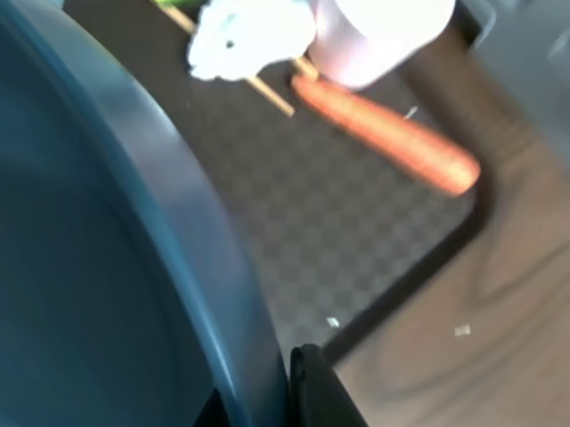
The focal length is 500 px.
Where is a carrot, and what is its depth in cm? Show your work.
Pixel: (432, 158)
Opposite edges: (293, 77), (474, 182)
Size in the image = √((474 − 293)² + (182 − 77)²) = 209 px
Real size ≈ 13.9 cm
Depth = focal length × real size ÷ size in the image = 500 × 13.9 ÷ 209 = 33.3 cm
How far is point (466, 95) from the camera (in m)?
0.383
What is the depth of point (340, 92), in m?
0.332
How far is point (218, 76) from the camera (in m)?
0.319
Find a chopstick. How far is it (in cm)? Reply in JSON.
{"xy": [265, 91], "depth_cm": 33.9}
